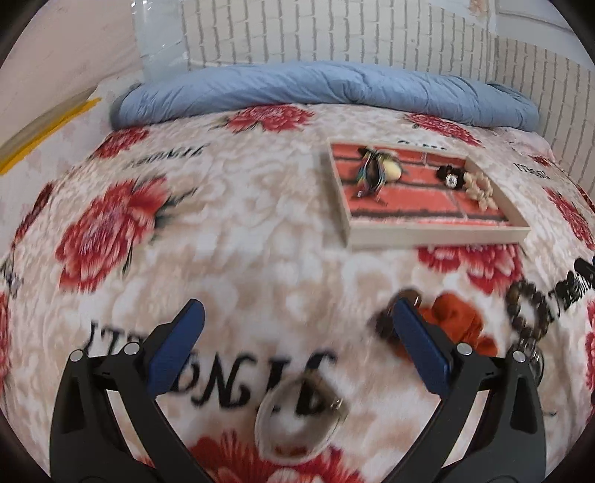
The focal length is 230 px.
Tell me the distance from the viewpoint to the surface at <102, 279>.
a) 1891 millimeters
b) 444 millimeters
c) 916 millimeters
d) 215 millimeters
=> d)
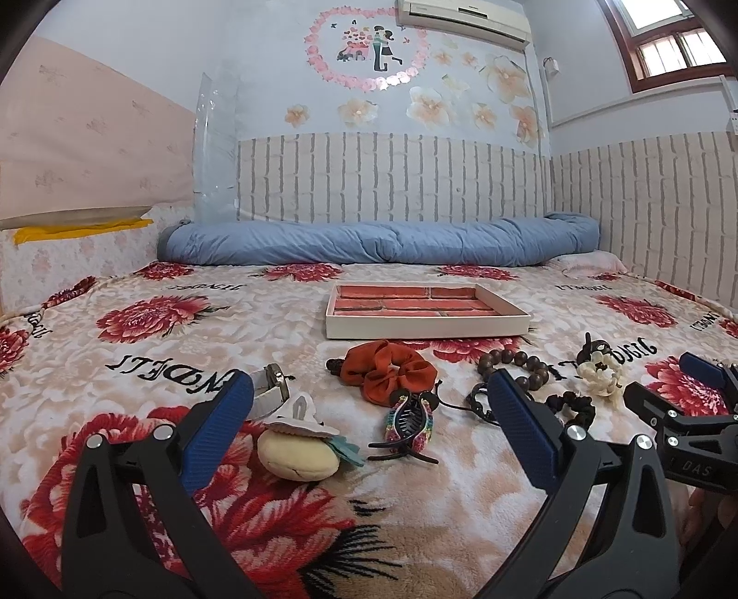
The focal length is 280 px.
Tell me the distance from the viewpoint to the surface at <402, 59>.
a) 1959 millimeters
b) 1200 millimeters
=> b)
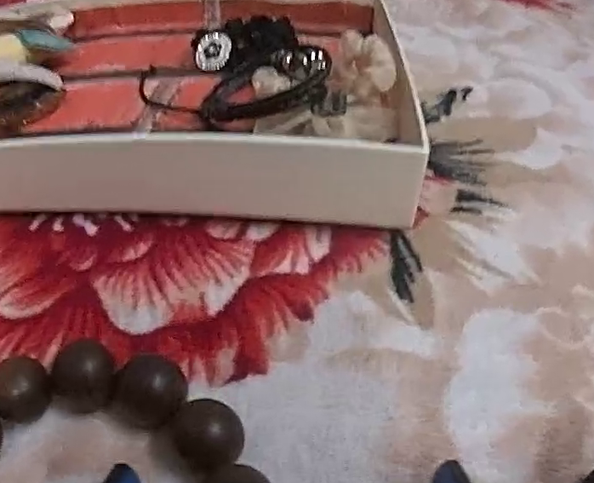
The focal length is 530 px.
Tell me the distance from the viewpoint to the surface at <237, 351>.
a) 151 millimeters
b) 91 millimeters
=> a)
